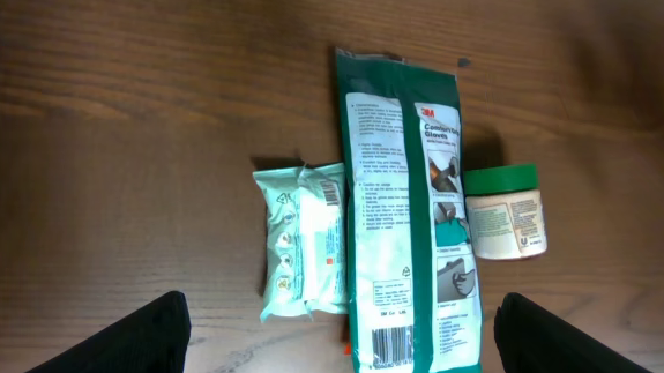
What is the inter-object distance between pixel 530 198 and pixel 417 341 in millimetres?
155

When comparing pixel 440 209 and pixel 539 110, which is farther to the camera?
pixel 539 110

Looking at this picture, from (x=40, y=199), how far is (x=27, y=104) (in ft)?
0.24

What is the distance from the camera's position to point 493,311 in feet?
1.24

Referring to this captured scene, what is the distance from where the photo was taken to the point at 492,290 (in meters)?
0.38

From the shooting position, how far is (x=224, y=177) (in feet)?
1.05

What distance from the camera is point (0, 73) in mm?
283

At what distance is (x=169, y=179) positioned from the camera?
1.014 feet

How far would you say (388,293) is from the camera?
0.29 m

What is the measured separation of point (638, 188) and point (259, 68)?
0.46 m

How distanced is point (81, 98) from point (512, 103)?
40.5 centimetres

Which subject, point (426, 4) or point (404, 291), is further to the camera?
point (426, 4)

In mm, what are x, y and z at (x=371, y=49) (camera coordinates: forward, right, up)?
(360, 38, 133)

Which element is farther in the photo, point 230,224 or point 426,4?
point 426,4

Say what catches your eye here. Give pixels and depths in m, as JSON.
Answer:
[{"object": "barcode", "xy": [389, 348], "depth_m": 0.294}]

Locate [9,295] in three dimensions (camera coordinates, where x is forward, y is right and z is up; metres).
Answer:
(0.278, -0.236, -0.079)

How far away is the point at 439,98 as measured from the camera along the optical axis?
354 millimetres

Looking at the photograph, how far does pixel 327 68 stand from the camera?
348mm
